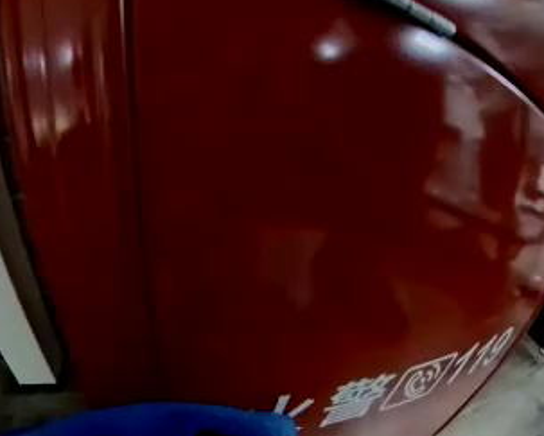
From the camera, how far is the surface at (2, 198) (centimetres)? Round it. 18
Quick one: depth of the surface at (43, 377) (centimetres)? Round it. 20
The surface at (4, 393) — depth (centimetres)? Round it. 18
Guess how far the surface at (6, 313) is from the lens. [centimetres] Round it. 17
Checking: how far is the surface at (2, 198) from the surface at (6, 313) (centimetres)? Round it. 12
